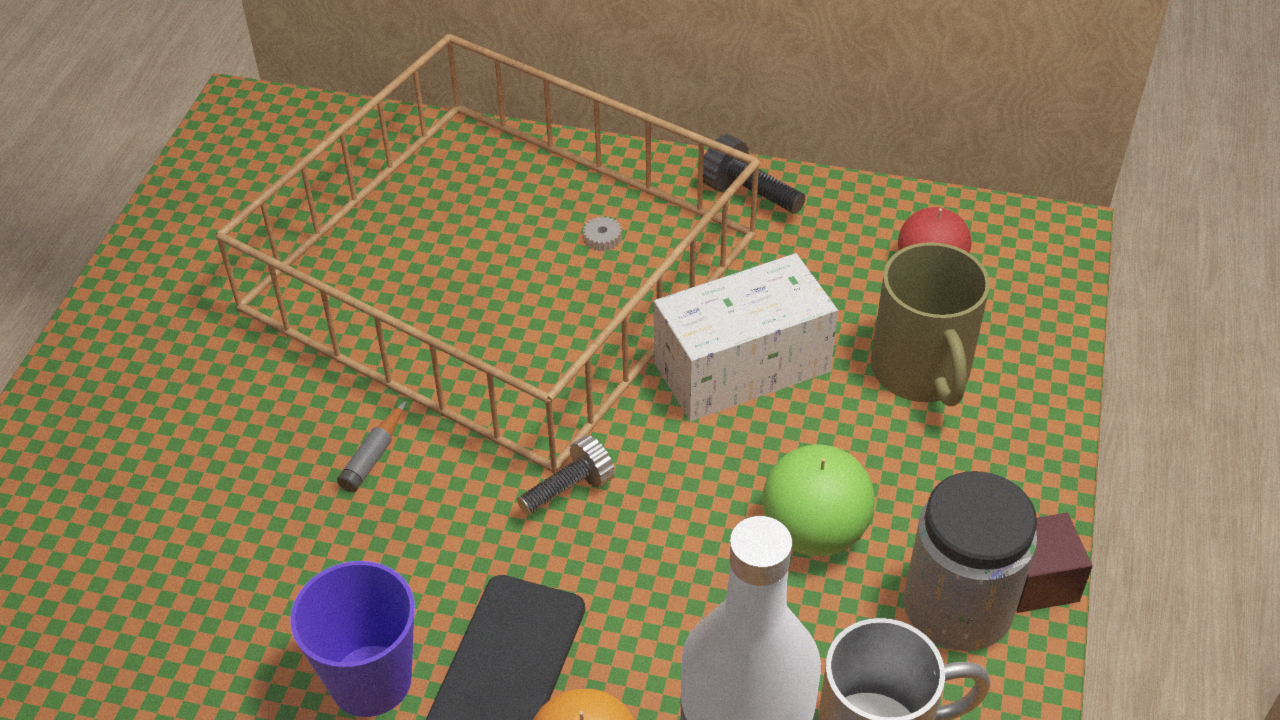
* **the block @ (1055, 566) depth (metres):** 1.07
* **the cup @ (358, 630) depth (metres):** 1.07
* **the mug @ (893, 676) depth (metres):** 1.03
